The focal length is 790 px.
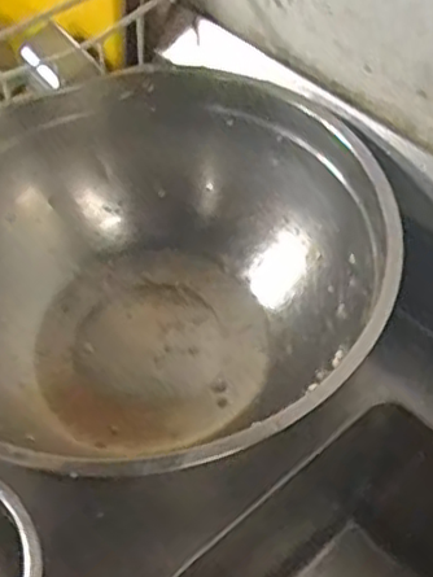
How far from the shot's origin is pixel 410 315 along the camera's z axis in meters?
0.63

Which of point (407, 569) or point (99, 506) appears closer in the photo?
point (99, 506)

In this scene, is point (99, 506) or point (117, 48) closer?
point (99, 506)

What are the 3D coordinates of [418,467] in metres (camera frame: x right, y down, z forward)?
(0.192, 0.171, 0.755)

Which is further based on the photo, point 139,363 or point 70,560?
point 139,363

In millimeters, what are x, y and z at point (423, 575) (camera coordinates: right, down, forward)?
(197, 273, 747)

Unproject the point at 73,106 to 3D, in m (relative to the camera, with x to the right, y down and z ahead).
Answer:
(-0.120, -0.151, 0.671)

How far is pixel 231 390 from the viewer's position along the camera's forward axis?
2.134ft

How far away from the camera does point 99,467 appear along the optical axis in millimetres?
462

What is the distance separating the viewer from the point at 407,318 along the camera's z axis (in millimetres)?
633

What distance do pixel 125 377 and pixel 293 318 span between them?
0.489 feet

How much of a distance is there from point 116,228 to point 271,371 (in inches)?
7.96

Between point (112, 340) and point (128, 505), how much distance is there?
149 mm

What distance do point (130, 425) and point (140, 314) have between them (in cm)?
12.4

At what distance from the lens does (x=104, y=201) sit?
715 mm

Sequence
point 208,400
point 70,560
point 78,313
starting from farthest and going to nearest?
point 78,313 → point 208,400 → point 70,560

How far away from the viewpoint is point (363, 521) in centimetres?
76.5

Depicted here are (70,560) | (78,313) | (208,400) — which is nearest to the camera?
(70,560)

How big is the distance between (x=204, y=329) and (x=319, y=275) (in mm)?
111

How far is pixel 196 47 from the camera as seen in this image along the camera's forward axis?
2.463 ft

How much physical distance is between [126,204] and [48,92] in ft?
0.39

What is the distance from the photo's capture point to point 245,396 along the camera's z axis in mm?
641

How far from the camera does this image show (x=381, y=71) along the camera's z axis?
0.62 m
